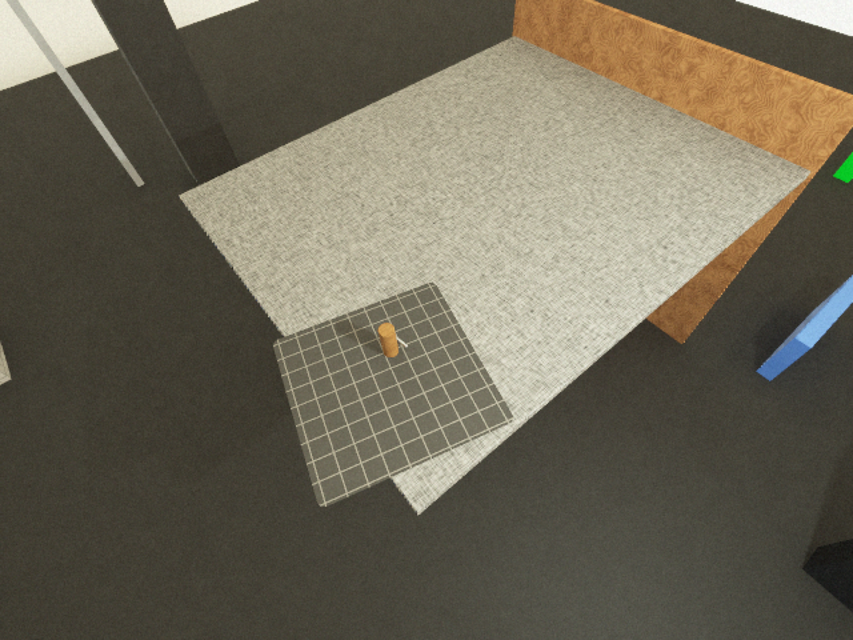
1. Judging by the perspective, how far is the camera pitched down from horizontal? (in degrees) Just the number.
55
